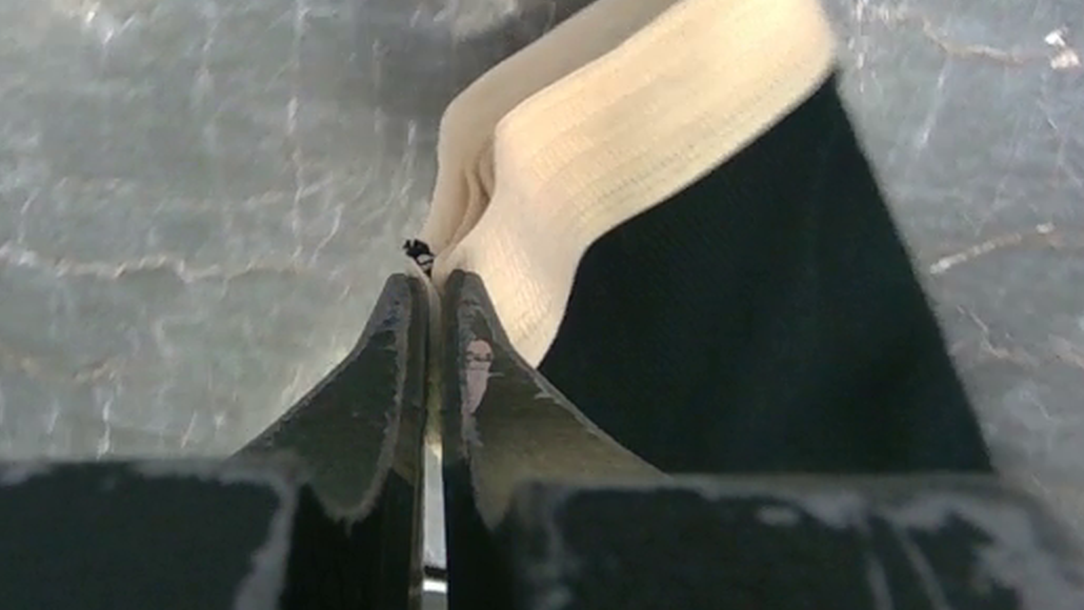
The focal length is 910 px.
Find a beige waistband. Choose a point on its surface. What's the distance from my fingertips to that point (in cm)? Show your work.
Where the fingertips would meet: pixel (435, 295), depth ≈ 14.9 cm
Beige waistband: pixel (603, 116), depth ≈ 18.1 cm
Forward = object depth - fingertip depth = 18.1 - 14.9 = 3.2 cm
Right of the fingertips ≈ 3.3 cm
Down from the fingertips ≈ -3.1 cm
Total distance = √(forward² + right² + down²) = √(3.2² + 3.3² + (-3.1)²) = 5.5 cm
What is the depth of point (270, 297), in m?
0.223
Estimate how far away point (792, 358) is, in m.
0.237
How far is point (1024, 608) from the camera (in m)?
0.030
